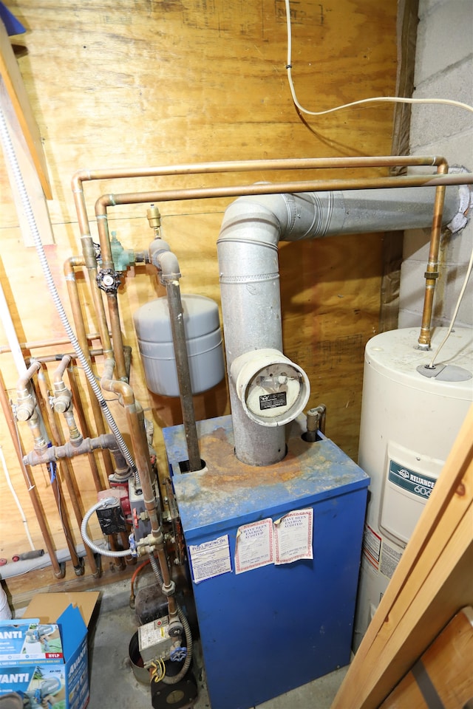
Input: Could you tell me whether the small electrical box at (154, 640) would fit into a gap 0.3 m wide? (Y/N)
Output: Y
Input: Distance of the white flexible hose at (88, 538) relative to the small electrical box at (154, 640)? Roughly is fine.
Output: The distance is about 0.4 m.
